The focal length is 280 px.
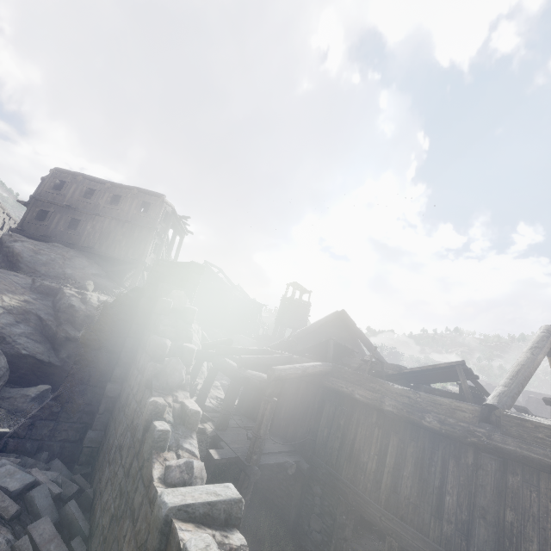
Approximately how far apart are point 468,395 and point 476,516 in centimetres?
259

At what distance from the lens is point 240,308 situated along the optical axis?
4034 centimetres

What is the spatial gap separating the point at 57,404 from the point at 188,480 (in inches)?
197

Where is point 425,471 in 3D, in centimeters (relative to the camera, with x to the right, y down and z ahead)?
(347, 452, 636)

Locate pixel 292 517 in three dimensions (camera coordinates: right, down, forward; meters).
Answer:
(0.52, 7.48, 8.50)

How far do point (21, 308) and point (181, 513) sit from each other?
46.9 ft

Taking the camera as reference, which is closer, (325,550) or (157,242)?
(325,550)

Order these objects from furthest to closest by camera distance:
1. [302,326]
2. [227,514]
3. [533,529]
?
[302,326], [533,529], [227,514]

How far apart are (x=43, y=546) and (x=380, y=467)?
22.8 feet

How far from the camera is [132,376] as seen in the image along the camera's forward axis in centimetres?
618

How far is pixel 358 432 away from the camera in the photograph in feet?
26.1

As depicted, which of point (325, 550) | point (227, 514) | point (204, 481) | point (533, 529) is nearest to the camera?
point (227, 514)

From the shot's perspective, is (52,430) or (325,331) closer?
(52,430)

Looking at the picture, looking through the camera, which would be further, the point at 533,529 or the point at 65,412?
the point at 65,412

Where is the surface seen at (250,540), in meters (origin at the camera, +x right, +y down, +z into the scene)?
(-0.66, 6.89, 7.17)

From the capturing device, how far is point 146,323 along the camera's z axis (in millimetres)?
7051

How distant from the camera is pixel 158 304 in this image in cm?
632

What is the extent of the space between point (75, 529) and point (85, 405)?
2.58 metres

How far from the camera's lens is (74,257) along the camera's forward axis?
19.2 metres

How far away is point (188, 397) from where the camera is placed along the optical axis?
505 cm

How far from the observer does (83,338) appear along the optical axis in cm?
673

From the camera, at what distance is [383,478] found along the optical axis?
22.9 feet

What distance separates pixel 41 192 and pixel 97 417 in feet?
73.7
